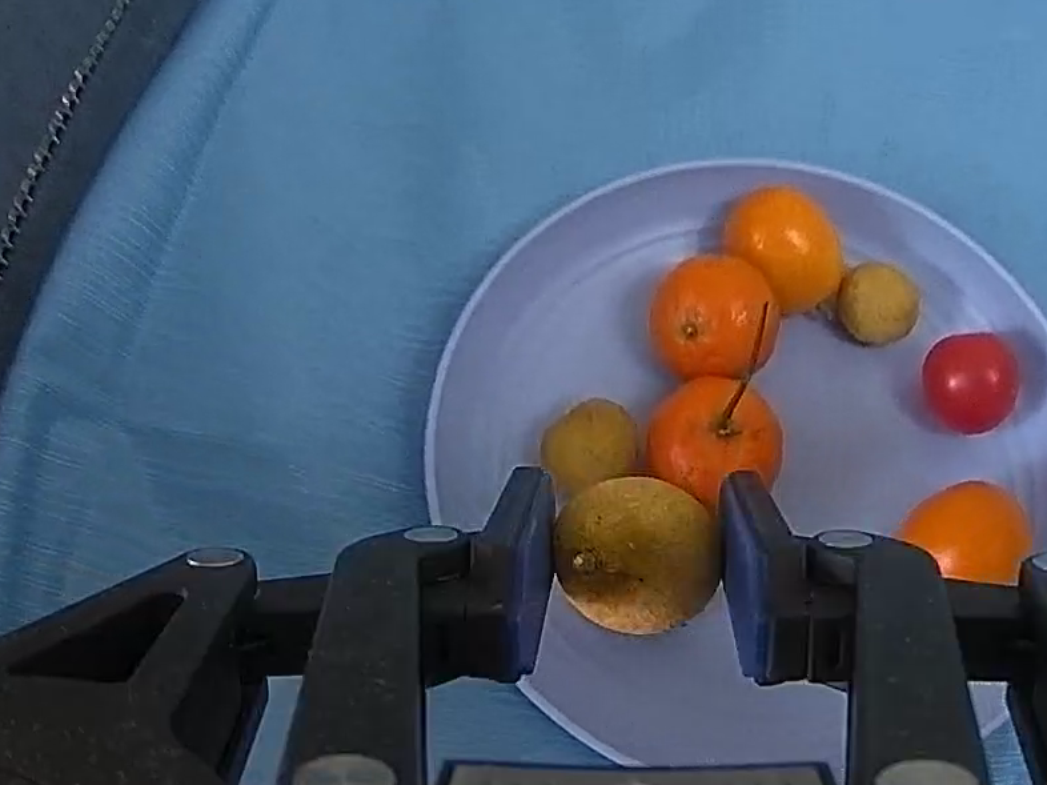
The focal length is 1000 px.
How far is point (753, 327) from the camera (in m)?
0.270
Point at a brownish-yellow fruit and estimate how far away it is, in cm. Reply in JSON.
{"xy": [638, 553], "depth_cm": 12.9}
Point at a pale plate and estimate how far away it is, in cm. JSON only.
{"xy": [512, 324], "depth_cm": 27.6}
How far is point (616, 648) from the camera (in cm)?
24.0
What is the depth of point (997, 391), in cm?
27.3
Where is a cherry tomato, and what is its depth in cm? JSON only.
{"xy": [967, 380], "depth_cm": 27.3}
